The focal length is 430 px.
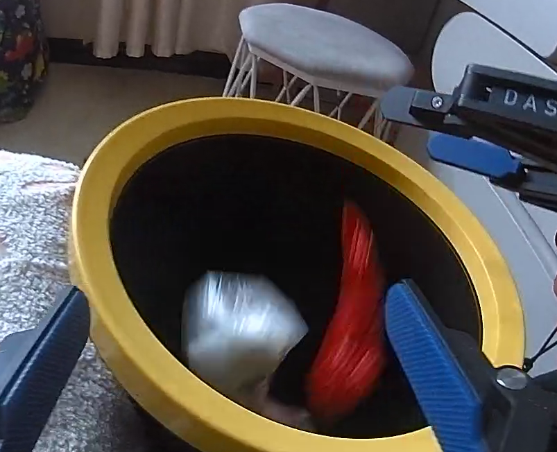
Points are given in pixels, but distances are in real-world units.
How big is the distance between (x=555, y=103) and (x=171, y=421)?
0.171 metres

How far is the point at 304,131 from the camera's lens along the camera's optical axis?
0.325 metres

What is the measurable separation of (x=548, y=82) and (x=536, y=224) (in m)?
0.452

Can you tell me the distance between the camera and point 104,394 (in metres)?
0.191

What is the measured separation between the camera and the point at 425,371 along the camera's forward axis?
9.3 cm

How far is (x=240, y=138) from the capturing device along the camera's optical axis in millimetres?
308

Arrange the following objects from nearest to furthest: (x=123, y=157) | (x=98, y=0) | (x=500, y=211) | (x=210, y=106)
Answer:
(x=123, y=157)
(x=210, y=106)
(x=500, y=211)
(x=98, y=0)

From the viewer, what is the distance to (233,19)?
1.194 m

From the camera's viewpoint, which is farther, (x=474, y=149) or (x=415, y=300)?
(x=474, y=149)

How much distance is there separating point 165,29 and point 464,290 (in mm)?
1148

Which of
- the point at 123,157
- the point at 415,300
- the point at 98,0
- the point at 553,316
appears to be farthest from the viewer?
the point at 98,0

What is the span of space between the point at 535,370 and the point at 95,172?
1.642 feet

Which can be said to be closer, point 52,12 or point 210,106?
point 210,106

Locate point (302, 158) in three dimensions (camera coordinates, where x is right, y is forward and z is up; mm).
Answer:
(19, 334, 53)

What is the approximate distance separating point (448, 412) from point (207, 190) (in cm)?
25.0

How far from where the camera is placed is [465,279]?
28.3 centimetres

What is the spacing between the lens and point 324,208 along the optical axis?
349mm

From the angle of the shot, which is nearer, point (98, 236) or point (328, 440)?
point (328, 440)

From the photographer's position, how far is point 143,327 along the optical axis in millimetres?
152

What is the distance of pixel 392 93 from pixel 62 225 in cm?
20.4

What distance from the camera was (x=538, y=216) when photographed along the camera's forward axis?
488 mm

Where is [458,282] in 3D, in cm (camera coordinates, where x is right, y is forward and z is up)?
(13.0, 28.7, -4.2)

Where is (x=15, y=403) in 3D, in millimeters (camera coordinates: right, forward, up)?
(-50, 68, -37)
